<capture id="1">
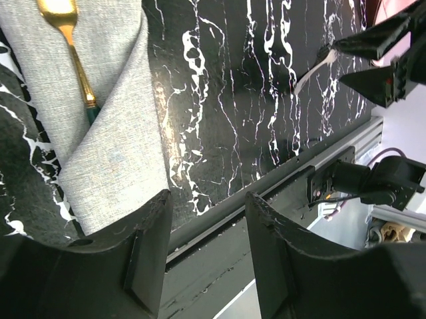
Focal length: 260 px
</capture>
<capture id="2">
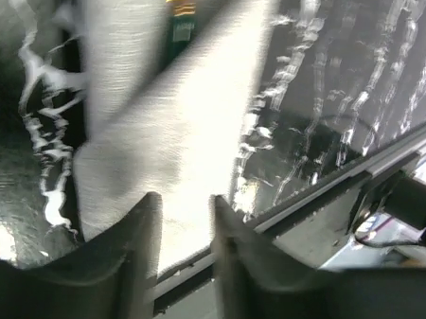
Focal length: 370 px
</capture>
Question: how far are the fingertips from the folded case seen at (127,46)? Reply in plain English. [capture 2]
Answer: Distance from the fingertips to the folded case seen at (127,46): 2.5 in.

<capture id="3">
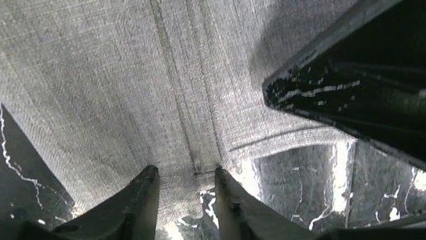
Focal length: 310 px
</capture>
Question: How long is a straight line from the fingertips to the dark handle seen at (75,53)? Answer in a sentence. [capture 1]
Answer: The dark handle seen at (75,53) lies roughly 5.5 in from the fingertips.

